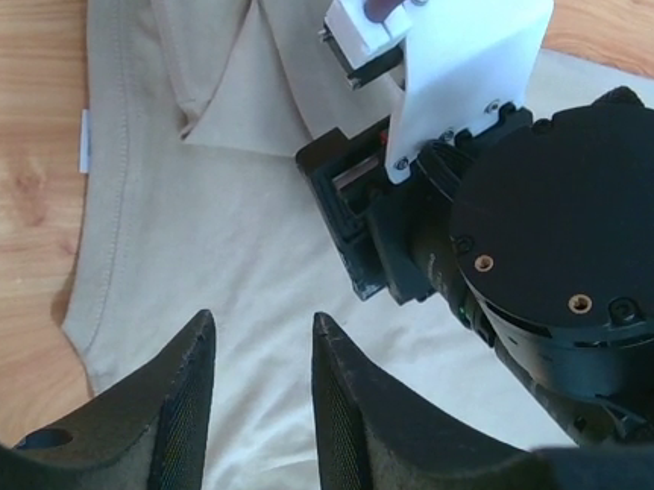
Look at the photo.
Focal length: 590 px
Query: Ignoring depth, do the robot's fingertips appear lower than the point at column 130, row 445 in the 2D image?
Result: No.
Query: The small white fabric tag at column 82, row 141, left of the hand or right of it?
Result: Left.
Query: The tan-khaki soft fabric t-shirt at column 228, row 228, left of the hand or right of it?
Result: Left.
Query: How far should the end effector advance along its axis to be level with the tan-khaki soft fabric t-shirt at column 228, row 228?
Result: Approximately 14.0 centimetres.
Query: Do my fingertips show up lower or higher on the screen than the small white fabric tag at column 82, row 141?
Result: Lower.
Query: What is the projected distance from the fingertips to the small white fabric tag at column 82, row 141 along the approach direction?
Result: Approximately 14.2 centimetres.
